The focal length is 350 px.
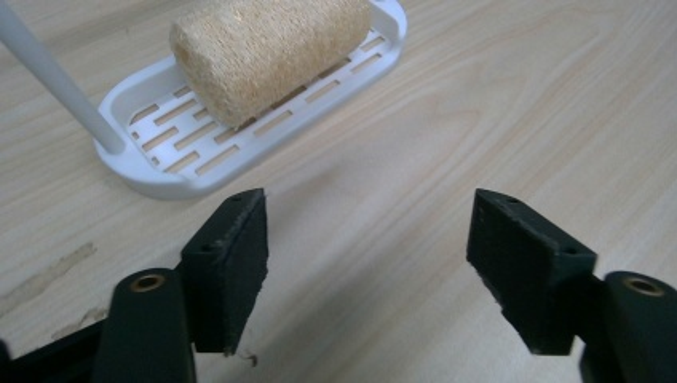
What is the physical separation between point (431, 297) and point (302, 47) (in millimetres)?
115

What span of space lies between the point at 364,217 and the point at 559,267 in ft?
0.30

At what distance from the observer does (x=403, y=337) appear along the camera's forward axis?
0.13 m

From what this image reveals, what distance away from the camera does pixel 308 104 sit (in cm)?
17.1

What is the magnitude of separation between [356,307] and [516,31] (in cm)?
19.3

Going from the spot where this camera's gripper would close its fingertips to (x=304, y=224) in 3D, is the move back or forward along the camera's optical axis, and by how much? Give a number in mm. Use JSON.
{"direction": "forward", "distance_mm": 35}

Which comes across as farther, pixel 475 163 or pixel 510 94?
pixel 510 94

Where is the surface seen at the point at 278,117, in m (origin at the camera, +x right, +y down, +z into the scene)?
(-0.029, -0.037, 0.170)

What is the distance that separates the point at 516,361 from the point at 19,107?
0.25 meters

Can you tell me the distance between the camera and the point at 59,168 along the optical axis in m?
0.15

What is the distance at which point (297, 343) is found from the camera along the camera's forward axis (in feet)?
0.42

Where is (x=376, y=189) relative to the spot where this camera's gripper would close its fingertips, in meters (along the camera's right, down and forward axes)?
(0.007, -0.009, 0.045)

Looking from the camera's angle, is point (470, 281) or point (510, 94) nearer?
point (470, 281)

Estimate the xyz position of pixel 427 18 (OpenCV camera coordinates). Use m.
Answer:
(0.054, -0.107, 0.212)

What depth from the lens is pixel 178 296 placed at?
6.1 centimetres

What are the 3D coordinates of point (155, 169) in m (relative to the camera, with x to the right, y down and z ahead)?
(-0.074, -0.009, 0.139)

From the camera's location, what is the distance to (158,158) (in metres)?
0.16

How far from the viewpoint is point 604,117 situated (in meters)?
0.19

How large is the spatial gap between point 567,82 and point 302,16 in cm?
15.6

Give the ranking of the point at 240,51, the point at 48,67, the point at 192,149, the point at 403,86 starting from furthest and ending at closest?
the point at 403,86 > the point at 192,149 > the point at 240,51 > the point at 48,67

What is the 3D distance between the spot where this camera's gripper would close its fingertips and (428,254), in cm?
4.7

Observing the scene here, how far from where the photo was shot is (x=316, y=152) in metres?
0.17

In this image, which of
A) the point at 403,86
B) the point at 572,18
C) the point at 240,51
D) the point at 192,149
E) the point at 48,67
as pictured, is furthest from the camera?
the point at 572,18

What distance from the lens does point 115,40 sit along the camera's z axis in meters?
0.19

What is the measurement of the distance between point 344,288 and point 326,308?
0.035 feet

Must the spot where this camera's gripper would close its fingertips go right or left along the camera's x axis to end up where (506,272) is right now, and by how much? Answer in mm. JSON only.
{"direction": "right", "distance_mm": 31}

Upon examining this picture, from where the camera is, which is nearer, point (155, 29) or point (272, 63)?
point (272, 63)
